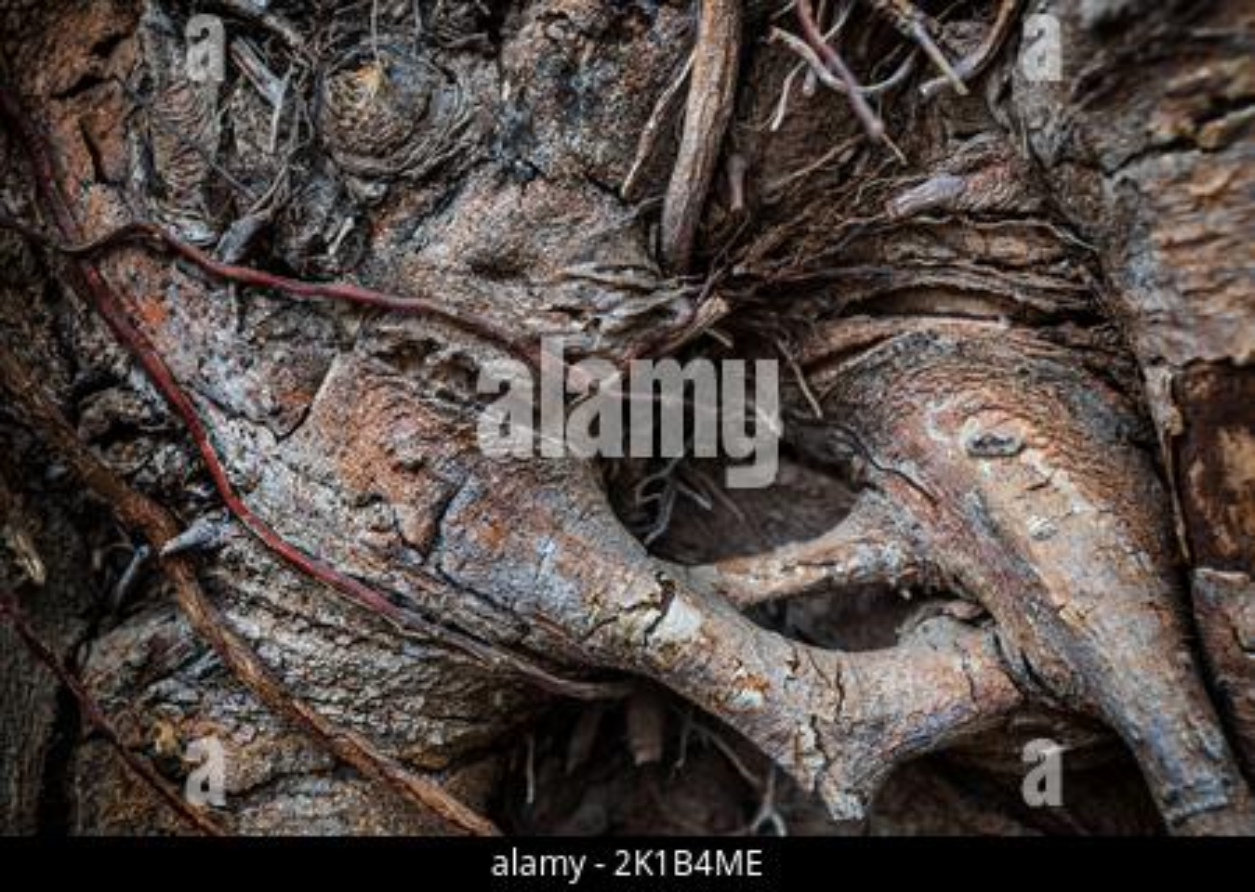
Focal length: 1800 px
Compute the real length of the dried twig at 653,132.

~0.074 meters

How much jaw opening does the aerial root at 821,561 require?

~0.024 meters

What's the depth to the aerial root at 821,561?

~0.880 meters

